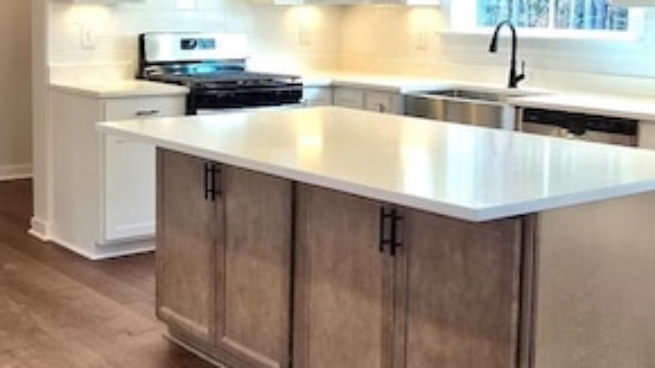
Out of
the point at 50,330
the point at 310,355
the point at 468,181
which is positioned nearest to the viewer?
the point at 468,181

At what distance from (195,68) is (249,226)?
9.60 ft

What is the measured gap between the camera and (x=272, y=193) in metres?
3.46

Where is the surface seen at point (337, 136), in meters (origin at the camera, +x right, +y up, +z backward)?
(0.03, 0.16, -3.67)

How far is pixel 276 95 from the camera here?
6.00 meters

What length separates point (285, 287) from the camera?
345cm

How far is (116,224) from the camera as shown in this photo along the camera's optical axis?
5.51 metres

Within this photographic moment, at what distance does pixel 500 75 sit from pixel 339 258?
328 centimetres

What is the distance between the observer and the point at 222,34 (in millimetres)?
6545

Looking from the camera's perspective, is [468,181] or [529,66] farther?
[529,66]

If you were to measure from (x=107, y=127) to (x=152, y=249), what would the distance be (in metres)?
2.09

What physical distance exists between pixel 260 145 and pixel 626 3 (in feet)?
8.09

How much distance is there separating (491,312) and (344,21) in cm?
469

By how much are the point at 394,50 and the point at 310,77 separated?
28.2 inches

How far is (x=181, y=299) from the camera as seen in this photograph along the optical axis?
4.00 meters

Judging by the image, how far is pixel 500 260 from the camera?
2.70 metres

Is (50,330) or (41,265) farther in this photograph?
(41,265)

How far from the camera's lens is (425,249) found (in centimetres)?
291

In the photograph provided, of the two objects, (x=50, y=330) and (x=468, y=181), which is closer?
(x=468, y=181)

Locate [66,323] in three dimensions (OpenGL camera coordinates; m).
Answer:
(-1.10, -0.59, -4.43)

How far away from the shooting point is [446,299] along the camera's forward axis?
2.86m

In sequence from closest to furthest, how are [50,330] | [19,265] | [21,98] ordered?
[50,330], [19,265], [21,98]

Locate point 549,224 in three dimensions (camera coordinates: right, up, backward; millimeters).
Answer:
(542, -99, -2670)
